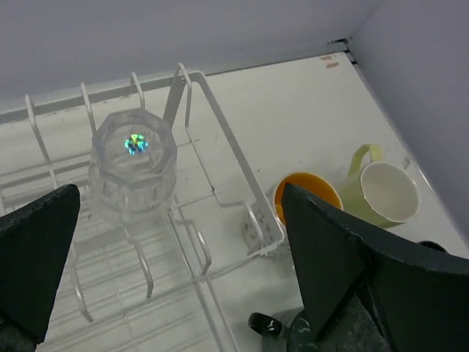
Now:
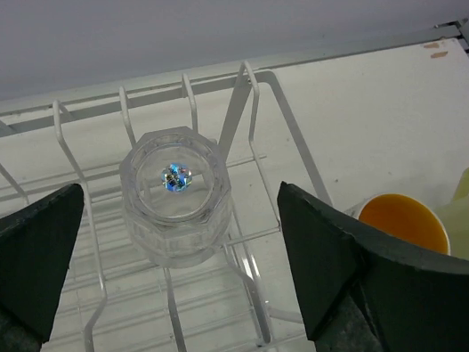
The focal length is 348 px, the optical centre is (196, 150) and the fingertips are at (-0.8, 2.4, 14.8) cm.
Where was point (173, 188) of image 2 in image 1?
[134, 153]
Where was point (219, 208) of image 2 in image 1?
[168, 169]
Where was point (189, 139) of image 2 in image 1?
[142, 118]
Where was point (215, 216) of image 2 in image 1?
[166, 174]
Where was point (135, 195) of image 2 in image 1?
[105, 162]
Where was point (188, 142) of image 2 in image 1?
[142, 120]
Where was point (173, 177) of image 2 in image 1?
[134, 144]
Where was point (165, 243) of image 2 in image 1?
[130, 196]
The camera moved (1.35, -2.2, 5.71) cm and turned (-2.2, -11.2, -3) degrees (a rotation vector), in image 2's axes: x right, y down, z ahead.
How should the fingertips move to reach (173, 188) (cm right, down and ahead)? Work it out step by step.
Match in image 1: (134, 153)
Lens distortion: small
Corrected for the turn = (134, 153) rotated by (2.2, 11.2, 3) degrees = (203, 138)
Shift in y = 138 - 188 = -50 px
Pixels from centre = 138 - 150 = -12 px
Depth = (focal length * move down - pixels from centre * move ahead) / shift = (348 * (-2.2) - (-12) * 5.71) / (-50) = (-765.6 - (-68.52)) / (-50) = -697.08 / (-50) = 13.9 cm
Right of the camera = (x - centre x) * depth / focal length = (173 - 196) * 13.9 / 348 = -0.9 cm
Down from the camera = (y - centre y) * depth / focal length = (188 - 150) * 13.9 / 348 = 1.5 cm
From the fingertips = (right, down, depth) - fingertips = (-0.9, 1.5, 13.9) - (-0.8, 2.4, 14.8) = (-0.1, -0.9, -0.9) cm
If I closed now, would that point be between the fingertips? maybe
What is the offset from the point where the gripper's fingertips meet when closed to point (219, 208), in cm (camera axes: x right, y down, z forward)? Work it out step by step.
Match in image 1: (168, 169)
Lens distortion: small
Corrected for the turn = (168, 169) rotated by (2.2, 11.2, 3) degrees = (236, 156)
Shift in y = 156 - 208 = -52 px
Pixels from centre = 156 - 150 = 6 px
Depth = (focal length * move down - pixels from centre * move ahead) / shift = (348 * (-2.2) - 6 * 5.71) / (-52) = (-765.6 - 34.26) / (-52) = -799.86 / (-52) = 15.4 cm
Right of the camera = (x - centre x) * depth / focal length = (219 - 196) * 15.4 / 348 = 1.0 cm
Down from the camera = (y - centre y) * depth / focal length = (208 - 150) * 15.4 / 348 = 2.6 cm
From the fingertips = (right, down, depth) - fingertips = (1.0, 2.6, 15.4) - (-0.8, 2.4, 14.8) = (1.8, 0.2, 0.6) cm
If I closed now, would that point be between the fingertips? yes
